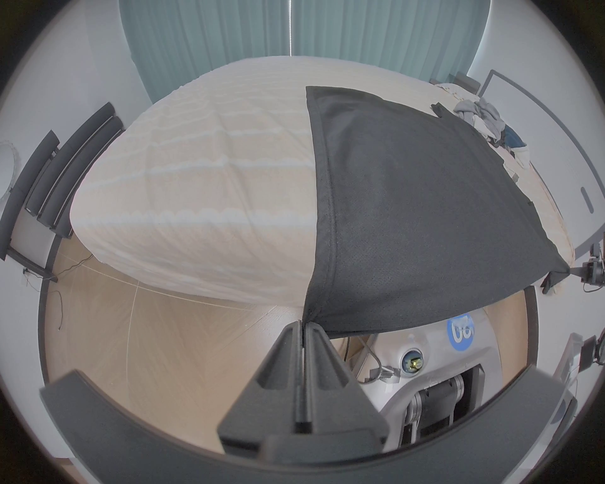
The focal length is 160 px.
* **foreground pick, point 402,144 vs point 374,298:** Point 374,298
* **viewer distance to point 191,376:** 40.6 cm
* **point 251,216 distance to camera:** 15.3 cm
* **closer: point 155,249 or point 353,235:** Point 353,235
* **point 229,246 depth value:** 16.2 cm
